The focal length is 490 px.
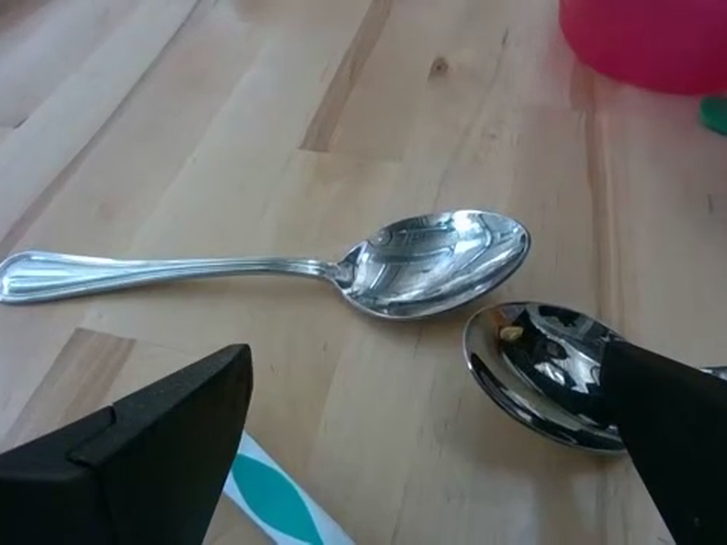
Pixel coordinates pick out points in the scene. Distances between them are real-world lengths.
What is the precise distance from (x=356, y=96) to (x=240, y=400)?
16.7 cm

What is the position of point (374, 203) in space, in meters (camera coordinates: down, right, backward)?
(-0.026, 0.004, -0.188)

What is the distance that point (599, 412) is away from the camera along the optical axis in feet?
0.399

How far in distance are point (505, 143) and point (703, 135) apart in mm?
83

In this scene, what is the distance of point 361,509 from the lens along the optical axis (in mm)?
127

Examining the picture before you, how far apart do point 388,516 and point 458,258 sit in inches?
2.94

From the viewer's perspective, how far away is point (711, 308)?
0.501 ft

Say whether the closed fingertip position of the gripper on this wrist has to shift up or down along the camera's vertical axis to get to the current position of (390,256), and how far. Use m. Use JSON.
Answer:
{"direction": "up", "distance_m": 0.025}

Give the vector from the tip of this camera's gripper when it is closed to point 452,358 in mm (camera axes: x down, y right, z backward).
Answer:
(6, 13, -41)

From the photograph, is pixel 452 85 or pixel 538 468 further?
pixel 452 85

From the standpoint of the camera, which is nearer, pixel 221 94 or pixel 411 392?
pixel 411 392

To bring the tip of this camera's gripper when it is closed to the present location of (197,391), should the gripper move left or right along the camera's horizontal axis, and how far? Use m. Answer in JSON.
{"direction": "left", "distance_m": 0.042}

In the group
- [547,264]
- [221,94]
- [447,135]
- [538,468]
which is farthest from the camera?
[221,94]

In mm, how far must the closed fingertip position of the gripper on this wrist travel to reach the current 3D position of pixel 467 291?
42

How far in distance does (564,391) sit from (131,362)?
13.0cm

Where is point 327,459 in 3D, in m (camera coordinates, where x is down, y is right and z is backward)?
(0.052, -0.010, -0.136)

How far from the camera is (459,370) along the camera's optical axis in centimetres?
14.8

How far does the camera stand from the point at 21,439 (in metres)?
0.145

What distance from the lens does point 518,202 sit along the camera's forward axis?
0.184 metres

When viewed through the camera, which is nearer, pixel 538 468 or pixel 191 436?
pixel 191 436

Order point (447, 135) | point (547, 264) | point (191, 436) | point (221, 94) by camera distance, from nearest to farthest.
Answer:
point (191, 436) → point (547, 264) → point (447, 135) → point (221, 94)

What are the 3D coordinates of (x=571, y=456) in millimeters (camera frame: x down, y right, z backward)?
(50, 57, -131)

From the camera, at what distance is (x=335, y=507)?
12.8 centimetres

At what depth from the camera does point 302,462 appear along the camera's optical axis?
13.6 cm

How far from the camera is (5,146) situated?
0.733 feet

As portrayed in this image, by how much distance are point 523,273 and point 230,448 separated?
0.111 meters

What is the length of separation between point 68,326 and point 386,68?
0.175m
